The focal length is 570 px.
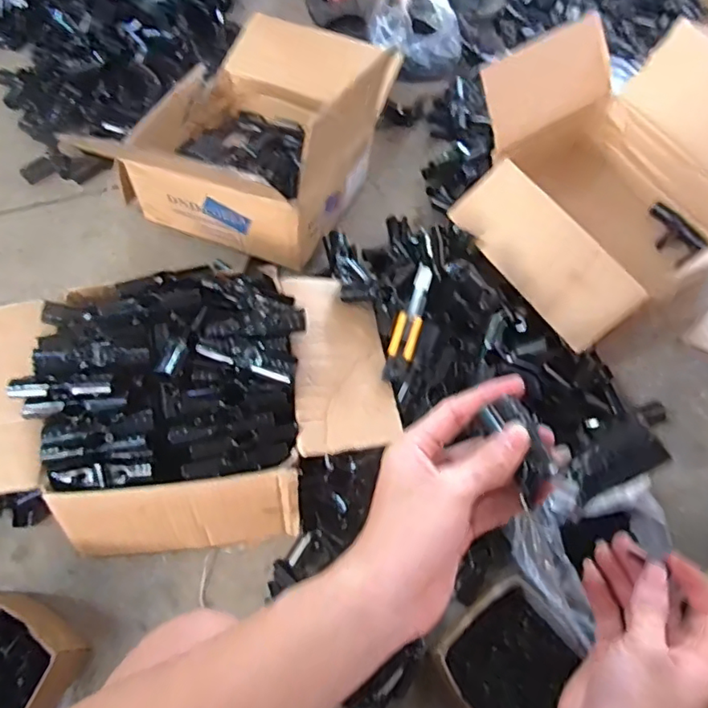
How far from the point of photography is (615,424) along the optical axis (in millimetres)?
894

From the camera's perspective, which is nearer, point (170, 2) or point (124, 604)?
point (124, 604)

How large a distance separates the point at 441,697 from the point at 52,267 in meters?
0.887

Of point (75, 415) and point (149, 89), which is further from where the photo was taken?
point (149, 89)

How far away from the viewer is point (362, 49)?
1093 millimetres

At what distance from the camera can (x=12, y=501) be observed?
2.506 ft

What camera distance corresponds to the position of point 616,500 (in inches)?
27.88

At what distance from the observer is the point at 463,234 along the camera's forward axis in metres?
0.933

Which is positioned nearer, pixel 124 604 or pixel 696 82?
pixel 124 604

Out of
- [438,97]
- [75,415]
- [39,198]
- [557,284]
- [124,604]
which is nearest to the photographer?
[75,415]

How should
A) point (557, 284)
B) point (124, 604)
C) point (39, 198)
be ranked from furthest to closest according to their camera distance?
1. point (39, 198)
2. point (557, 284)
3. point (124, 604)

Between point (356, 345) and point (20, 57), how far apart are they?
40.12 inches

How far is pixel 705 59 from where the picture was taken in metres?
0.938

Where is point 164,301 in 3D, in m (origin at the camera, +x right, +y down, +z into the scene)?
(-0.251, -0.069, 0.742)

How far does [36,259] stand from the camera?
3.134ft

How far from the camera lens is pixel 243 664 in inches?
11.65

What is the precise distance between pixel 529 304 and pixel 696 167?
0.434m

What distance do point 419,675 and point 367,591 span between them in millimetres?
528

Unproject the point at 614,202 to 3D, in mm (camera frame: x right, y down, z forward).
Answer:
(491, -286, 1079)

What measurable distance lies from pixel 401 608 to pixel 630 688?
0.565 ft

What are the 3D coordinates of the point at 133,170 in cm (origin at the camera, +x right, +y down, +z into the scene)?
(-36.0, -29.9, 91.0)

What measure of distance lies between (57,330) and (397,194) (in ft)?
2.135

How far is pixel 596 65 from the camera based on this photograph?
3.107 feet
